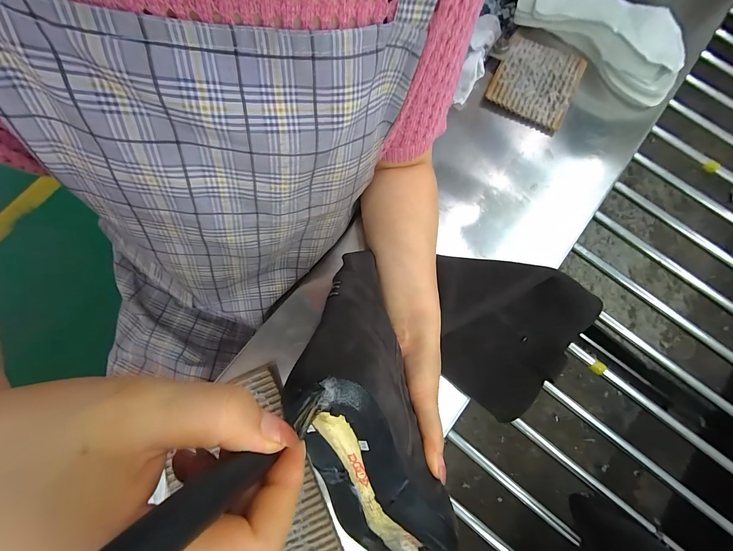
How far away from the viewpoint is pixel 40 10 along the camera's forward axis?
143 millimetres

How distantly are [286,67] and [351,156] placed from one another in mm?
77

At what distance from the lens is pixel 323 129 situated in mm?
217

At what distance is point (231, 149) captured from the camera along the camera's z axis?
0.211 m

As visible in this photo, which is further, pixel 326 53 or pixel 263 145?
pixel 263 145

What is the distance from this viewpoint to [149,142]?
19.7 cm

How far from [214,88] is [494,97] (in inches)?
16.01

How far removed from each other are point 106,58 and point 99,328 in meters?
0.406

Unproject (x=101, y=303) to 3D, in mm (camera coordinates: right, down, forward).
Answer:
(-370, 39, 448)

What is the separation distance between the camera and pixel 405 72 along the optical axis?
0.228 meters

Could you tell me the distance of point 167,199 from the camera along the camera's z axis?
229mm

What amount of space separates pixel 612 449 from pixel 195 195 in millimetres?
774

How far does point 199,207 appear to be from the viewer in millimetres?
241

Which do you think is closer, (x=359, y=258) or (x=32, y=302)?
(x=359, y=258)

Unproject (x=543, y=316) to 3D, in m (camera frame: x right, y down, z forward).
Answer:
(0.208, 0.048, 0.376)

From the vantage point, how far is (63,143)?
0.642ft

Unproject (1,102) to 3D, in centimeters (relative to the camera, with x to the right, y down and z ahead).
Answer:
(-19.5, -9.2, 17.2)

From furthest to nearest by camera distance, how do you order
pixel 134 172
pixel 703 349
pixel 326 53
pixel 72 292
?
pixel 703 349
pixel 72 292
pixel 134 172
pixel 326 53

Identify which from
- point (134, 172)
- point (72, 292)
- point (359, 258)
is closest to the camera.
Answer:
point (134, 172)

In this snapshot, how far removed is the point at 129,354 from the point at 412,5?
482mm

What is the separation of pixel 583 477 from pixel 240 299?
1.561 ft

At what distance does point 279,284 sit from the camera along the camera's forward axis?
379mm

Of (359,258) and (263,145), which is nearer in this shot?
(263,145)
